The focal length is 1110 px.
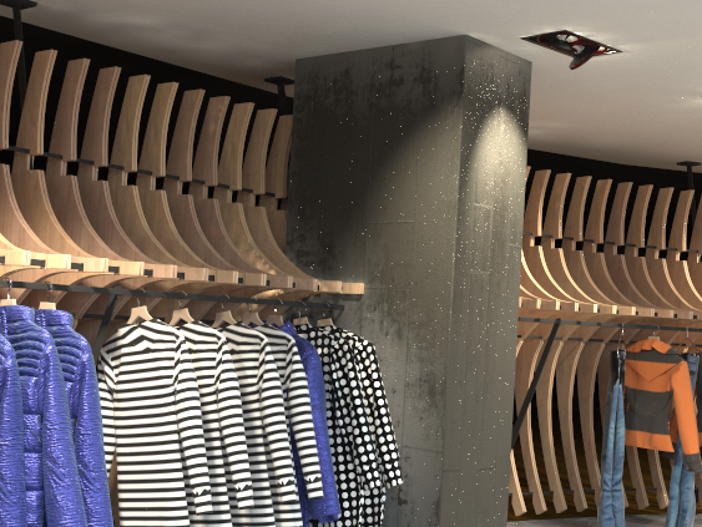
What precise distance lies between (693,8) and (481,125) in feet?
3.85

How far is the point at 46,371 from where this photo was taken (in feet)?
13.1

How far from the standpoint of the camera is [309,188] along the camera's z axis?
5986mm

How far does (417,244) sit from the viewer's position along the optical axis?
5505 millimetres

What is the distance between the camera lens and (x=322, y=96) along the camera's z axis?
5.98 m

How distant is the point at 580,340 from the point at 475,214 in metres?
2.83

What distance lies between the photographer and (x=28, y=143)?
16.7ft

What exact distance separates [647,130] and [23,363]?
198 inches

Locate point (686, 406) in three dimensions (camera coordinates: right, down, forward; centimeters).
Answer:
(225, 96, 739)

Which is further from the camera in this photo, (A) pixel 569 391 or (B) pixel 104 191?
(A) pixel 569 391

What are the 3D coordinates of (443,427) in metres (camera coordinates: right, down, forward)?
(0.45, 0.80, 5.32)

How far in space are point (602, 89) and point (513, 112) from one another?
95 centimetres

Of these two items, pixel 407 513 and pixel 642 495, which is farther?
pixel 642 495

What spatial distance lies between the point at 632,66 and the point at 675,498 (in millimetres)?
3274

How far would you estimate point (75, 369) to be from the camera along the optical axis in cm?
413

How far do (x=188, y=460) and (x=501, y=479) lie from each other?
201cm

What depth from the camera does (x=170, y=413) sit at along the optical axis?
450cm

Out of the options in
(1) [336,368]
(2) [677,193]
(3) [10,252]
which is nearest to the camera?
(3) [10,252]

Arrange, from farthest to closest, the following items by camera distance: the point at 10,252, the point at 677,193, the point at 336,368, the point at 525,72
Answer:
the point at 677,193 > the point at 525,72 > the point at 336,368 > the point at 10,252

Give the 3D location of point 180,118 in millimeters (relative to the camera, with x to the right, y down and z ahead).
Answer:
(-893, -754, 5814)

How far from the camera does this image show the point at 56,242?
4902 mm

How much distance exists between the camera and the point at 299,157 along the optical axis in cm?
605
